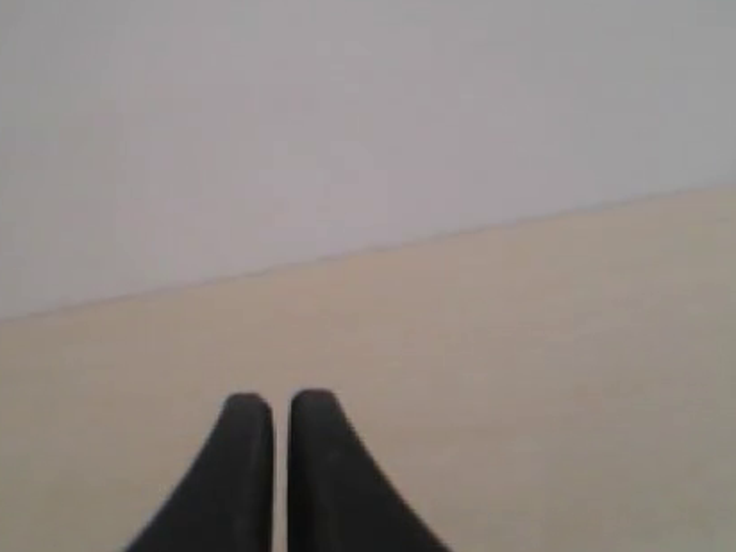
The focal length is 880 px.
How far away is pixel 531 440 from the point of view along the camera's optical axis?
0.497 metres

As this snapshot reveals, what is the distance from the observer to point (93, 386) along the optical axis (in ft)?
1.967

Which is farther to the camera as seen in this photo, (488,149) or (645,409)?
(488,149)

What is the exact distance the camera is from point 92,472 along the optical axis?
0.516 m

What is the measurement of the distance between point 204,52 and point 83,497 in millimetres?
313

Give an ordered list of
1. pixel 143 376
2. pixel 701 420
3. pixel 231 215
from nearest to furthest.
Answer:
pixel 701 420 → pixel 143 376 → pixel 231 215

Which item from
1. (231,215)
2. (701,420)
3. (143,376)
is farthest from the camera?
(231,215)

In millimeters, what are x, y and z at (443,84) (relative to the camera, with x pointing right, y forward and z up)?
(56, 657, 143)

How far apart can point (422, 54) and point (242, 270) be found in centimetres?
22.6

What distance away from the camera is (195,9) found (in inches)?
23.53

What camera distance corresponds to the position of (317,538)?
0.084 m

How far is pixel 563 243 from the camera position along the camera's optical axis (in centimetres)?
70.0

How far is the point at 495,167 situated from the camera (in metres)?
0.703

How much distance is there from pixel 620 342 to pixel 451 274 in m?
0.148

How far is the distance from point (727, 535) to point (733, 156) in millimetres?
392

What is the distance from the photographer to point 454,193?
2.330ft

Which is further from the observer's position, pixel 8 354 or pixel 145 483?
pixel 8 354

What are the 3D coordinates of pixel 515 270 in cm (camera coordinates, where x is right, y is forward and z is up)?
(10.9, 67.1, 0.5)

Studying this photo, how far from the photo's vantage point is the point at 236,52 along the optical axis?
0.619 meters

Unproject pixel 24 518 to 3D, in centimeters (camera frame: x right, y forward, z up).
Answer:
(-19.1, 48.7, -13.5)

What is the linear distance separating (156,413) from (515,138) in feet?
1.122

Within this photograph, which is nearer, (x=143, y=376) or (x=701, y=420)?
(x=701, y=420)

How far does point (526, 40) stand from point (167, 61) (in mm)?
261
